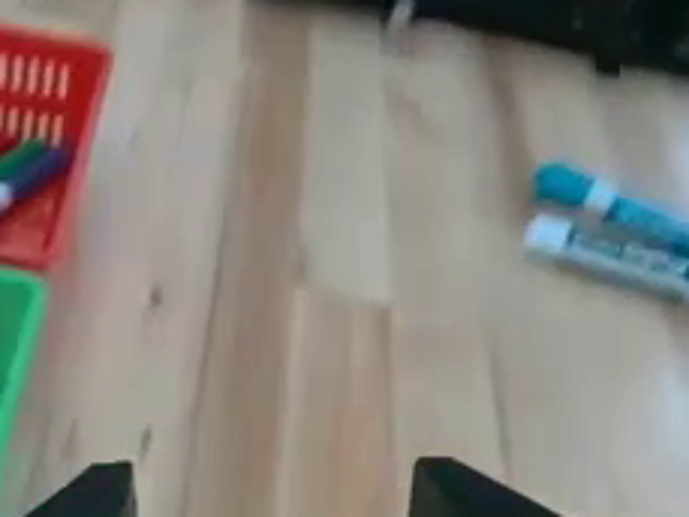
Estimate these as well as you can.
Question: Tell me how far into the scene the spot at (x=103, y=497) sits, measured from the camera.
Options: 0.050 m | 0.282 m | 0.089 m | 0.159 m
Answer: 0.089 m

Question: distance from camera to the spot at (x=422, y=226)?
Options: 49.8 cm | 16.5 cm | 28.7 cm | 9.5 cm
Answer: 49.8 cm

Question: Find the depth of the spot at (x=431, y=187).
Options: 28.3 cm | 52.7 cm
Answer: 52.7 cm

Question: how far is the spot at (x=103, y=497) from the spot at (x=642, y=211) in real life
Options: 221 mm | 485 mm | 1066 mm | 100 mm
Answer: 485 mm

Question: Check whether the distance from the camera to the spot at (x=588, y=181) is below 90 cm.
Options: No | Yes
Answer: Yes

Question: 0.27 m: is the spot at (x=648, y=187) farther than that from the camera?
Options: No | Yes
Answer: Yes

